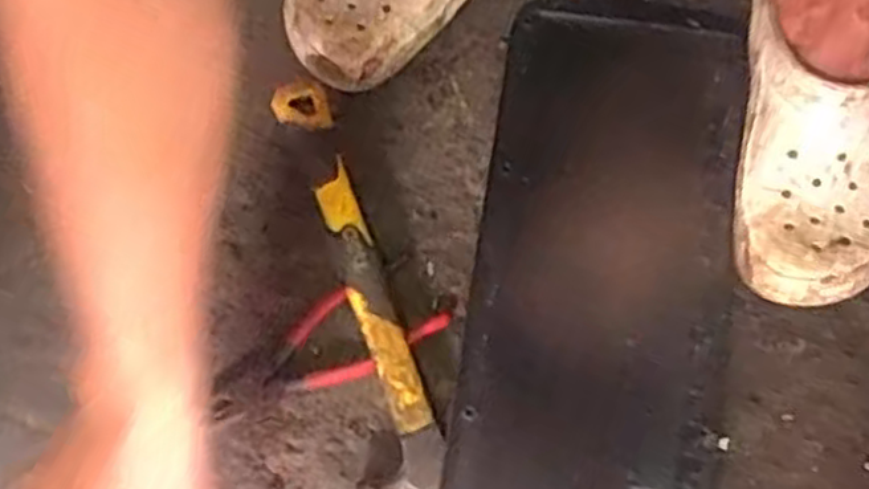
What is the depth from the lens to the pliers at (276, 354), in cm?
62.5
